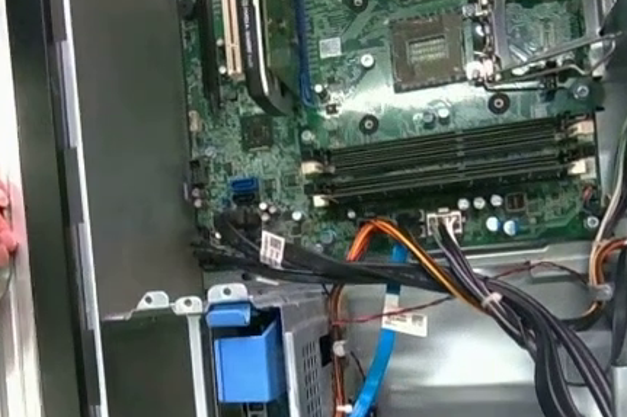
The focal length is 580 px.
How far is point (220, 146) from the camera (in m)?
0.387
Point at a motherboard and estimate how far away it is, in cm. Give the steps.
Pixel: (409, 82)
Opposite edges: (188, 97), (598, 97)
Size in pixels = 598 - 188 = 410 px
Physical size ~ 25.2 cm
Distance from the camera = focal length * physical size / size in pixels = 580 * 25.2 / 410 = 35.6 cm
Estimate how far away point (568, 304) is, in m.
0.338
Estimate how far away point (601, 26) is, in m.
0.294
